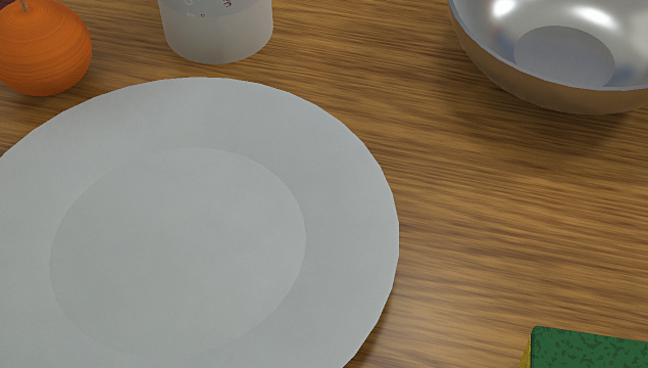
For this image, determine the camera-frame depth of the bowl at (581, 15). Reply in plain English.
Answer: The distance between the lens and the bowl at (581, 15) is 557 mm.
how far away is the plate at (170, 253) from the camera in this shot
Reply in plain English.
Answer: The z-distance from the camera to the plate at (170, 253) is 435 mm.
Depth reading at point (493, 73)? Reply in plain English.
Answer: The camera sees point (493, 73) at a depth of 469 mm.
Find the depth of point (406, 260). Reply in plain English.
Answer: Along the camera's viewing axis, point (406, 260) is 435 mm out.
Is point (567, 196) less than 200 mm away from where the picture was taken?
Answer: nope
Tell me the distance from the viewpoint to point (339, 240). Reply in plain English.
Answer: The camera sees point (339, 240) at a depth of 431 mm.
